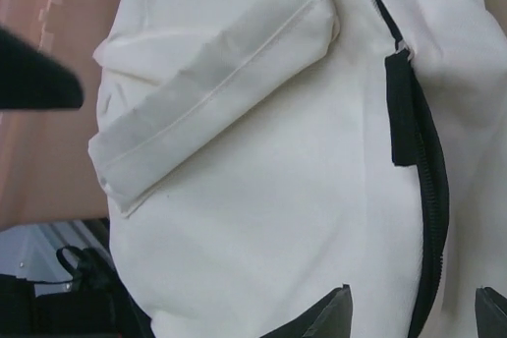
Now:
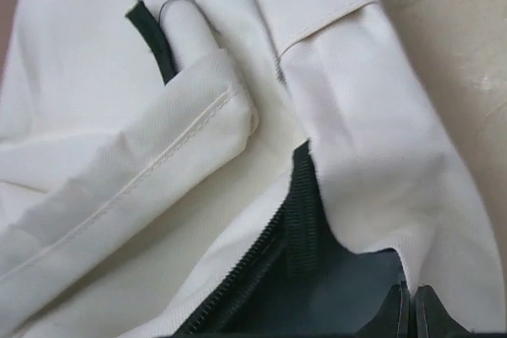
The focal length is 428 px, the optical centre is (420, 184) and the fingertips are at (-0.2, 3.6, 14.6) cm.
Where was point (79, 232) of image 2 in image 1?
[186, 118]
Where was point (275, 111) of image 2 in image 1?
[354, 20]
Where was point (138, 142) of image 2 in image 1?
[236, 40]
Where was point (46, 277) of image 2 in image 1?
[161, 155]
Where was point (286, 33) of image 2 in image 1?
out of view
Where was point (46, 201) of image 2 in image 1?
[161, 90]
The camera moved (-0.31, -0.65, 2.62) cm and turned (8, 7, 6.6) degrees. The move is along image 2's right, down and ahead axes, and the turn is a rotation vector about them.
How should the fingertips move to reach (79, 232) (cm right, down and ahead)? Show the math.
Same point in image 1: (186, 118)
Lens distortion: small
Without the rotation = (186, 118) rotated by (-8, -7, -6.6) degrees = (112, 208)
Shift in x = 112 - 79 = 33 px
Pixels from centre = 112 - 420 = -308 px
Depth = (focal length * move right - pixels from centre * move ahead) / shift = (428 * (-0.31) - (-308) * 2.62) / 33 = (-132.68 - (-806.96)) / 33 = 674.28 / 33 = 20.4 cm
Right of the camera ≈ -16.5 cm
Down from the camera ≈ 2.3 cm
Offset = (right, down, depth) - fingertips = (-16.5, 2.3, 20.4) - (-0.2, 3.6, 14.6) = (-16.3, -1.3, 5.8) cm
Between the fingers? no
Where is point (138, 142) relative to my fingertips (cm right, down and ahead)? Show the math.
Same point in image 1: (236, 40)
Lens distortion: small
Without the rotation = (236, 40) rotated by (-8, -7, -6.6) degrees = (165, 122)
Shift in x = 165 - 138 = 27 px
Pixels from centre = 165 - 420 = -255 px
Depth = (focal length * move right - pixels from centre * move ahead) / shift = (428 * (-0.31) - (-255) * 2.62) / 27 = (-132.68 - (-668.1)) / 27 = 535.42 / 27 = 19.8 cm
Right of the camera ≈ -13.2 cm
Down from the camera ≈ -1.9 cm
Offset = (right, down, depth) - fingertips = (-13.2, -1.9, 19.8) - (-0.2, 3.6, 14.6) = (-13.0, -5.5, 5.2) cm
Between the fingers? no
